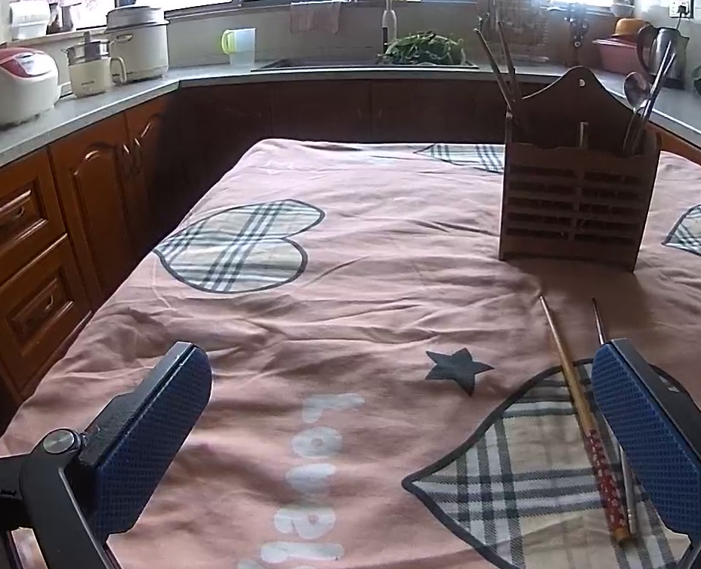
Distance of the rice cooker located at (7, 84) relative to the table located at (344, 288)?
~114.2 centimetres

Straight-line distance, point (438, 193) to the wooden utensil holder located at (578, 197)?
~21.8 centimetres

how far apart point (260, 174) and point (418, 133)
~97.6 centimetres

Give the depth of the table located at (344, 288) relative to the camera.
~39.9 centimetres

